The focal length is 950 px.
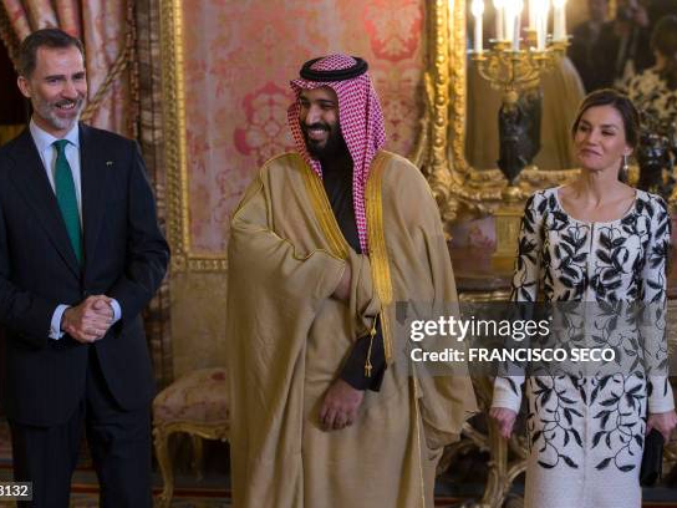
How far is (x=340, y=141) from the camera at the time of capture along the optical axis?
100 inches

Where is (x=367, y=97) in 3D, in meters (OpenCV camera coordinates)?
(0.08, -0.42, 2.56)

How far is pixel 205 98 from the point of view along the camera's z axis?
450 cm

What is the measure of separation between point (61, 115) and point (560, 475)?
1.63 m

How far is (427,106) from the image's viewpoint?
4345 millimetres

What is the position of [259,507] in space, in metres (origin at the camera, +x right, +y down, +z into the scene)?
(-0.21, 0.68, 2.55)

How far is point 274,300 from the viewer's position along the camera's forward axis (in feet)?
8.34

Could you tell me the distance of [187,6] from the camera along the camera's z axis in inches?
175

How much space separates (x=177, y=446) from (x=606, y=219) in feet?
9.10

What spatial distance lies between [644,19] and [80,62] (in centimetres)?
257

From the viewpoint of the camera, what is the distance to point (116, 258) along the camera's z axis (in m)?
2.69

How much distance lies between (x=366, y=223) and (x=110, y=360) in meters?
0.81

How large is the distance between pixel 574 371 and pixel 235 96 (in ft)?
8.34

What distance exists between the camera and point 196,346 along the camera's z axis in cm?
467

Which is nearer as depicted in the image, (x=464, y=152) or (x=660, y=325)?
(x=660, y=325)

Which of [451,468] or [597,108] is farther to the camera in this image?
[451,468]

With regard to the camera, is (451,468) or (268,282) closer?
(268,282)

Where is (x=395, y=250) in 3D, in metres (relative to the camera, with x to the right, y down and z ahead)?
(0.15, -0.01, 2.54)

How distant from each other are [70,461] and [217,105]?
2.25 meters

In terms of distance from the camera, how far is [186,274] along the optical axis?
463 centimetres

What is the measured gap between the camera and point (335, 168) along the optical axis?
2619 mm
